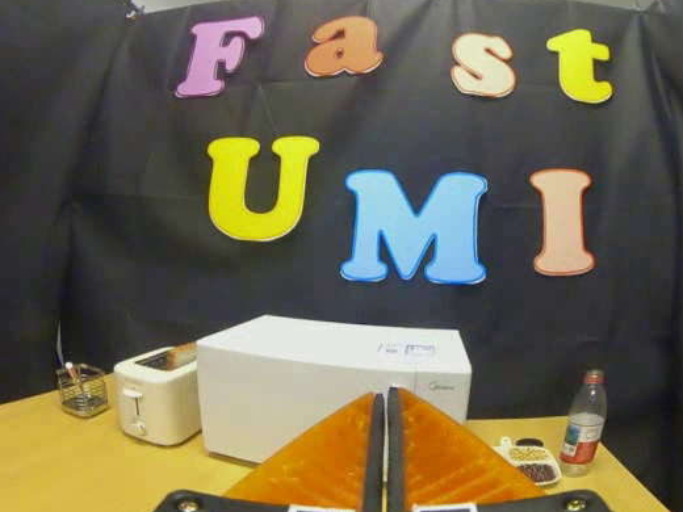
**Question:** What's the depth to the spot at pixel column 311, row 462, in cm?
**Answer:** 10.3 cm

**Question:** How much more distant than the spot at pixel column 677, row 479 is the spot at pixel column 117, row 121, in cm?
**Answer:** 52.1 cm

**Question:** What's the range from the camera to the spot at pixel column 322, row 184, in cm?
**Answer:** 106.0 cm

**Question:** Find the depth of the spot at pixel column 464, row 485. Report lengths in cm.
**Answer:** 8.7 cm

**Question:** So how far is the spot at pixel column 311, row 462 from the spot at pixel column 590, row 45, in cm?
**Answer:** 138.5 cm

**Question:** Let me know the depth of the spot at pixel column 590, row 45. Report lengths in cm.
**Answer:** 97.8 cm

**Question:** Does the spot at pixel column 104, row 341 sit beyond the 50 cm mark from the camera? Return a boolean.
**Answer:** True

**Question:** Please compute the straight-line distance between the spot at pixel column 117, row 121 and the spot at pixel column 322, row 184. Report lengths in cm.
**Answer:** 70.8 cm

